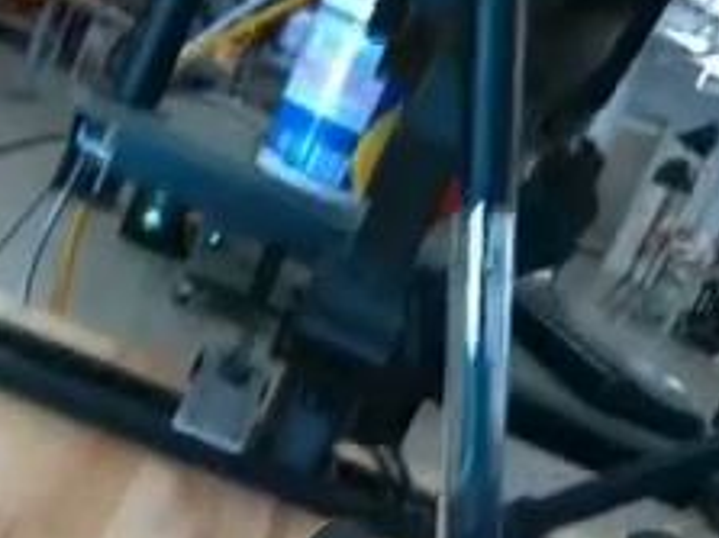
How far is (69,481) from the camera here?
1.952 feet

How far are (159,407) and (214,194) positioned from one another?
0.345 m

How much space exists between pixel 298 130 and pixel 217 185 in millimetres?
91

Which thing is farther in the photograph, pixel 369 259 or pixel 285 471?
pixel 285 471

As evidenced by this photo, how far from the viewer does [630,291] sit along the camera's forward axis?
4.289 m

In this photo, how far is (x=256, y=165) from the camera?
3.320ft

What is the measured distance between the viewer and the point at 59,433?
0.650m

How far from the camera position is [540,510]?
0.701m

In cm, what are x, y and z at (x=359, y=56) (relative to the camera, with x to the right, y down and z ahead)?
(0.2, -19.0, 97.4)

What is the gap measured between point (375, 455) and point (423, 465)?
0.188ft

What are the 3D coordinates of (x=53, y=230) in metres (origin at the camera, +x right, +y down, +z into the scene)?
(-0.327, -0.039, 1.154)

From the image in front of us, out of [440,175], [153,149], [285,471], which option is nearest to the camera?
[440,175]

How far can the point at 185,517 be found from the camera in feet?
1.995

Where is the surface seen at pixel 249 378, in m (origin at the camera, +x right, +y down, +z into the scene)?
(-0.082, 0.085, 0.797)

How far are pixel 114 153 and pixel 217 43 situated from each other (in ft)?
0.557

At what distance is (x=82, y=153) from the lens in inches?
41.67

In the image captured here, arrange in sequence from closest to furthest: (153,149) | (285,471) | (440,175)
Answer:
(440,175) → (285,471) → (153,149)

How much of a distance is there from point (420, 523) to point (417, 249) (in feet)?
0.640

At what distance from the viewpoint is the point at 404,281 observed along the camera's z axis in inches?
24.95

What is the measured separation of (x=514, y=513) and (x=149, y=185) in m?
0.520

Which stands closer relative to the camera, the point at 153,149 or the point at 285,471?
the point at 285,471

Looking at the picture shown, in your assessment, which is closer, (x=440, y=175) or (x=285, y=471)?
(x=440, y=175)

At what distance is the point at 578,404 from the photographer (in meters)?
1.040
